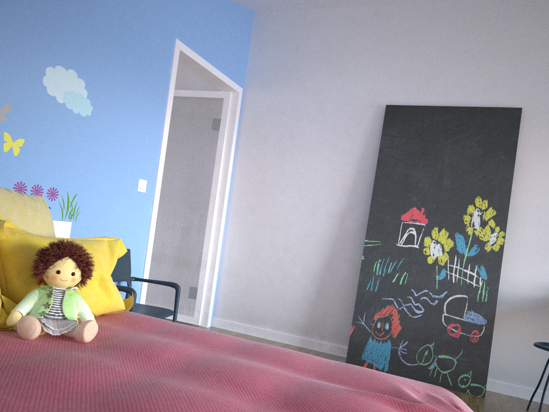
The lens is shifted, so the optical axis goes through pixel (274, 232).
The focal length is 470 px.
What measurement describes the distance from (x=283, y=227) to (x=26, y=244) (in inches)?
101

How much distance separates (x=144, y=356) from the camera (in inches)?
57.0

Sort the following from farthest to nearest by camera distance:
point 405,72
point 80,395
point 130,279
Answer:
point 405,72
point 130,279
point 80,395

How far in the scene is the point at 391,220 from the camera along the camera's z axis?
11.7 ft

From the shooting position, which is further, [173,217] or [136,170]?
[173,217]

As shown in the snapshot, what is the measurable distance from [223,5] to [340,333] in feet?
9.08

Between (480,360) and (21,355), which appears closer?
(21,355)

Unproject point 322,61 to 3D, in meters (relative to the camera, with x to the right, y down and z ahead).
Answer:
(0.40, -1.42, 3.98)

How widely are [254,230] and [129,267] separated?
54.0 inches

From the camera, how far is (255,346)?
5.78 feet

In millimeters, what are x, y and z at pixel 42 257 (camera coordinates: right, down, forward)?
(-760, 84, 1555)

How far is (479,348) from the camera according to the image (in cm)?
322

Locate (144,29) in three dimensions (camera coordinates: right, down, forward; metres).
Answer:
(-0.81, -1.26, 2.97)

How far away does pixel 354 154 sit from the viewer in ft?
12.6

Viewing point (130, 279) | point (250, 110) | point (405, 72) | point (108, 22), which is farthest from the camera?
point (250, 110)

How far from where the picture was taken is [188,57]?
11.3ft

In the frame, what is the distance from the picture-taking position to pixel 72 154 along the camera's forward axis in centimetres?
257

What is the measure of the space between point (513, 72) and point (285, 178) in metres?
1.88

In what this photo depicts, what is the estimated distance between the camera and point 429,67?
143 inches

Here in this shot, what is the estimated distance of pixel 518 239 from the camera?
3.35 m

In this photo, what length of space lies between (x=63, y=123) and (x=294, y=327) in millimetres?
2359

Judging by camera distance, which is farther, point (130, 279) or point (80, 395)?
point (130, 279)

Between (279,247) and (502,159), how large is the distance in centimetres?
183
